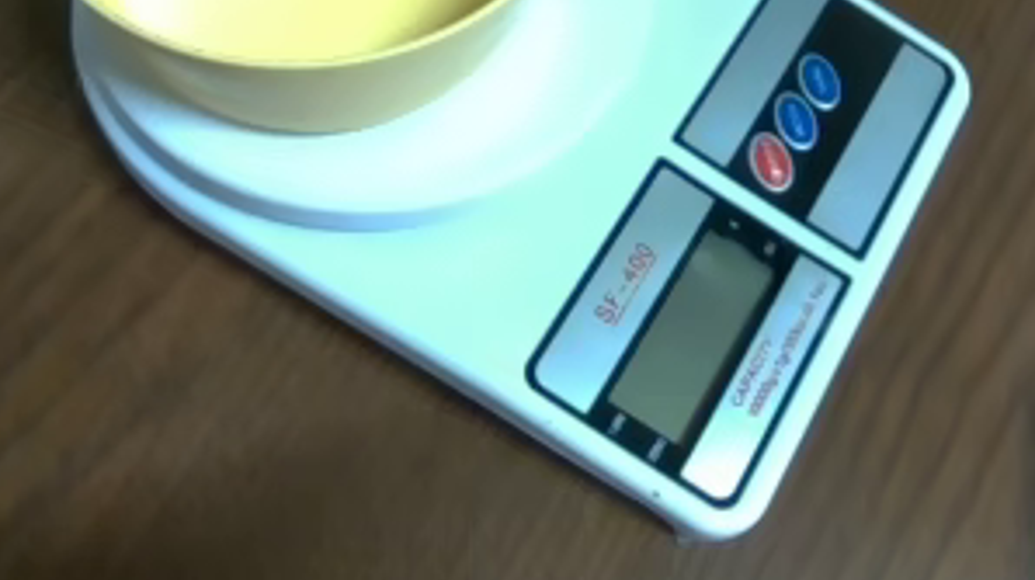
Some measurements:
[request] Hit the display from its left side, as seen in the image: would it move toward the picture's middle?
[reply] No.
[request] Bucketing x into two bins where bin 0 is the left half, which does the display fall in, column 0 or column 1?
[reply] Column 1.
